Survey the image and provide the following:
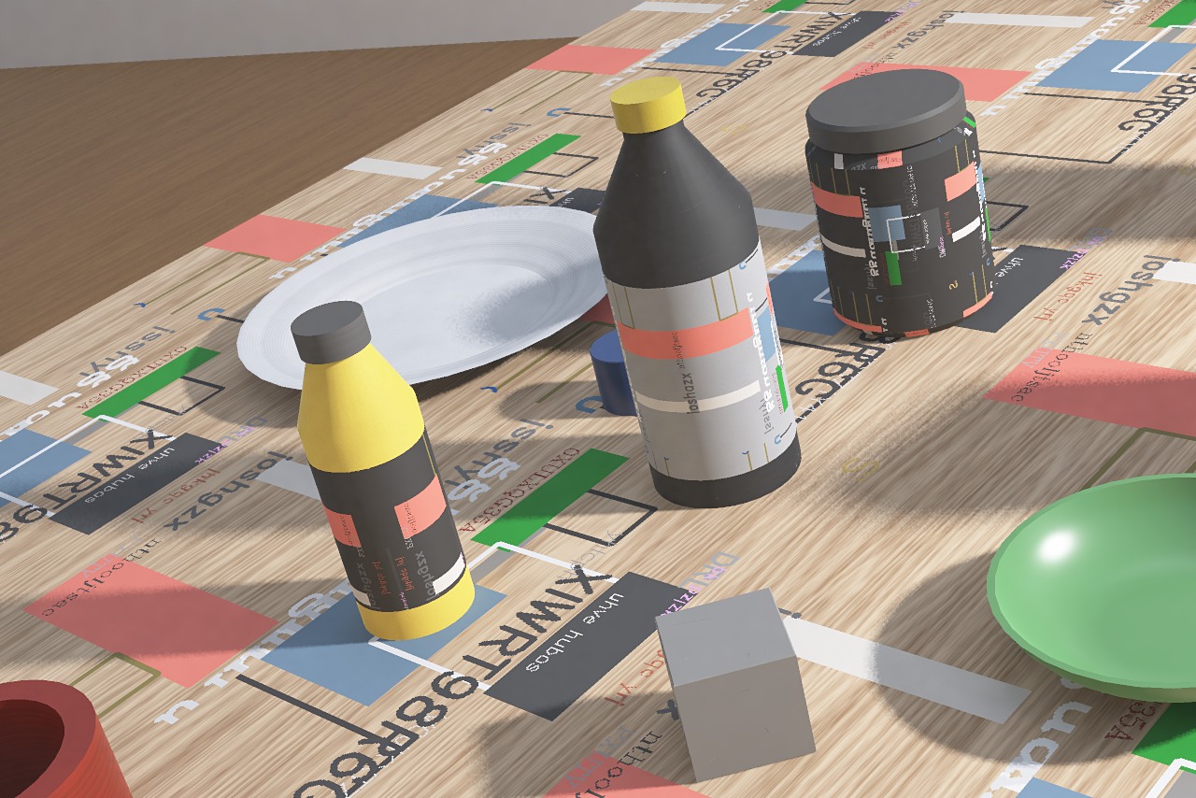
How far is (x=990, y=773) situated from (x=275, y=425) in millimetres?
488

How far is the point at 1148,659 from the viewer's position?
2.157 feet

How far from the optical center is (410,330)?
1.05 m

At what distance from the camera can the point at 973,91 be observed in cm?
119.7

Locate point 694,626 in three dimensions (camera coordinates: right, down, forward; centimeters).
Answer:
(3.5, 8.3, 66.6)

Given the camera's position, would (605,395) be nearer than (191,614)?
No

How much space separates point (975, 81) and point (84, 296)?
83.79 inches

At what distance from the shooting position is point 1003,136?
1.12 meters

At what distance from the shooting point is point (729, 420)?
797mm

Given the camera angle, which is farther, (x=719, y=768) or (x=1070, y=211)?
(x=1070, y=211)

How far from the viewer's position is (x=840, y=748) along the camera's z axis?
0.66 metres

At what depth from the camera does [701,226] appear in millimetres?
759

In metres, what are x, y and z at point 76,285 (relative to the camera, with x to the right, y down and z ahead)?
(-0.879, -0.191, 3.089)

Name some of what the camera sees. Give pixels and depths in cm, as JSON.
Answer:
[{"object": "plate", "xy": [441, 292], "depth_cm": 108.9}]

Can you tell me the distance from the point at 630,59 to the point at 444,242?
348 millimetres

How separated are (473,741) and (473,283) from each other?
0.43 m

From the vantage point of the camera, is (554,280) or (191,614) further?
(554,280)

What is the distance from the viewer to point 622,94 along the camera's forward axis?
0.76m
